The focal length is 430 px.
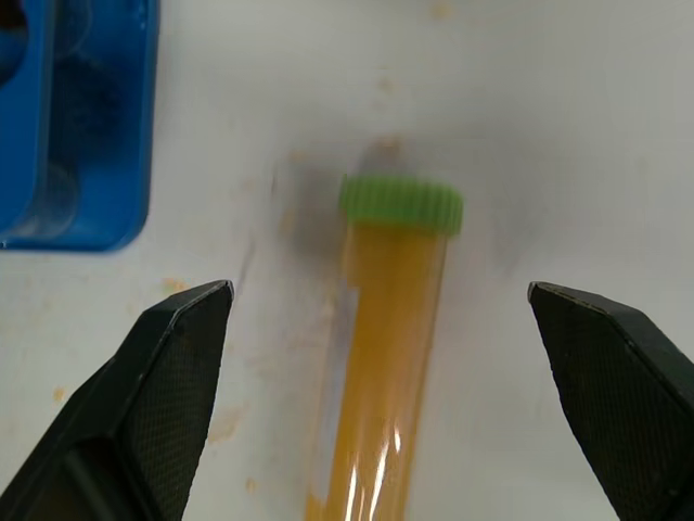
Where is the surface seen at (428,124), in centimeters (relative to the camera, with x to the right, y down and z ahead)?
(2.8, -4.1, 13.3)

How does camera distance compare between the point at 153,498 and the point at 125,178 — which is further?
the point at 125,178

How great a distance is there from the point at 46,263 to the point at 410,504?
151mm

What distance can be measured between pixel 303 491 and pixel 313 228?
87mm

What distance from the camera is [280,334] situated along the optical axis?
0.143 metres

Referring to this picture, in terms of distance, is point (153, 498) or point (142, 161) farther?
point (142, 161)

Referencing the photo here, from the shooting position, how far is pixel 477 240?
0.127 meters

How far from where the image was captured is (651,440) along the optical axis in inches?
2.46

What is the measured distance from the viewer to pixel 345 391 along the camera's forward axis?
0.423ft

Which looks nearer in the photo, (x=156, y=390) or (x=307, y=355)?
(x=156, y=390)

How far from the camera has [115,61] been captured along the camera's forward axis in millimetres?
144

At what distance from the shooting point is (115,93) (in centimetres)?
14.5

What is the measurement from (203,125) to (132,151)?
0.026 m

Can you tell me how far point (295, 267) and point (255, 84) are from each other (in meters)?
0.063

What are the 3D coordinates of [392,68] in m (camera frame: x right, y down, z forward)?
(0.017, -0.060, 0.135)

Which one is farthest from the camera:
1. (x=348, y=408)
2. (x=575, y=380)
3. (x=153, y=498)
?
(x=348, y=408)

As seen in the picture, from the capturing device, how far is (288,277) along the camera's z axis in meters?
0.142

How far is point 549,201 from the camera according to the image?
126mm

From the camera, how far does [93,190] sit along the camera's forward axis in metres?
0.148

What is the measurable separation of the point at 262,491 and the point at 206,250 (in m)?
0.084

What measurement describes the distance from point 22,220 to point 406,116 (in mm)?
110

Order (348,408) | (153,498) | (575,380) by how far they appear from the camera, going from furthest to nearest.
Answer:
1. (348,408)
2. (575,380)
3. (153,498)

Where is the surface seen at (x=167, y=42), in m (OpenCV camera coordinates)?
(-0.060, -0.075, 0.148)
